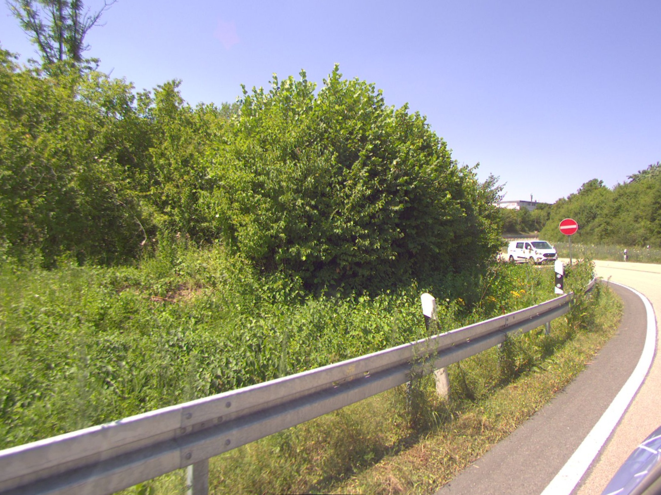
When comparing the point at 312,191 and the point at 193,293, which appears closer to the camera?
the point at 193,293

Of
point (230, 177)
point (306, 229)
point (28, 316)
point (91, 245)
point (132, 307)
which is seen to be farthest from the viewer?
point (91, 245)

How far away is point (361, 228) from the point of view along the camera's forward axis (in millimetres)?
8015

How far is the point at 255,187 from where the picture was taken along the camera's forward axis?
8294mm

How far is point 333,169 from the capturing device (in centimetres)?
847

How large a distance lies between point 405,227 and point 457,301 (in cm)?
204

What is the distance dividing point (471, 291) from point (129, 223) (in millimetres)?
8055

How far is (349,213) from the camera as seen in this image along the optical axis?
8454mm

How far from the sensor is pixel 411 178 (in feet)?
31.3

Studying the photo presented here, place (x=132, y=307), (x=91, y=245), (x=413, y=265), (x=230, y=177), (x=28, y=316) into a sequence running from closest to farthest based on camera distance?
(x=28, y=316)
(x=132, y=307)
(x=230, y=177)
(x=91, y=245)
(x=413, y=265)

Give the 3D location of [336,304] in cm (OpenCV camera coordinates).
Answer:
(12, 103, 774)

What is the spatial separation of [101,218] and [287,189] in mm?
5429

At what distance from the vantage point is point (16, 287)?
574 cm

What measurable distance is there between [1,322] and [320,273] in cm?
476

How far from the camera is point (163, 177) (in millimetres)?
11367

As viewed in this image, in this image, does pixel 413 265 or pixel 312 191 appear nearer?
pixel 312 191

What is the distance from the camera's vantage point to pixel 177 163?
1312 centimetres

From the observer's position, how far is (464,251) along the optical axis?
1412 cm

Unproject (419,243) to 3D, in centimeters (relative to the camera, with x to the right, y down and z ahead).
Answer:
(227, -9, 1051)

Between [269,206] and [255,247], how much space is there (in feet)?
2.52

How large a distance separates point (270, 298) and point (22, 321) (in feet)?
11.4

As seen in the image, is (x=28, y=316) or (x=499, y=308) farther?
(x=499, y=308)

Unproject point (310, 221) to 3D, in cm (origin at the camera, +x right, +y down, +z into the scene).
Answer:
(-42, -53, 868)
